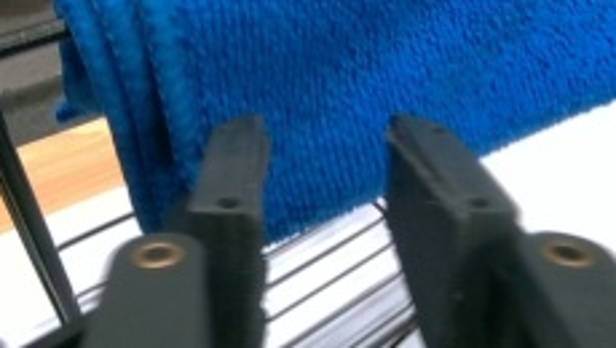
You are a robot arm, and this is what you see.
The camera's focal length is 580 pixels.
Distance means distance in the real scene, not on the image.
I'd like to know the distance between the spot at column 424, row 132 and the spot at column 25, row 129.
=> Around 1366 mm.
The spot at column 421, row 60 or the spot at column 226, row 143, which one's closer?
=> The spot at column 226, row 143.
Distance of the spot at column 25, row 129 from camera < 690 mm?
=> No.
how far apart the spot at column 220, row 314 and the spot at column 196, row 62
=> Around 60 mm.
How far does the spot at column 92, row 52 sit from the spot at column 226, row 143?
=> Around 44 mm.
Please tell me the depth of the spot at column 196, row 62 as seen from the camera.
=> Around 122 mm.
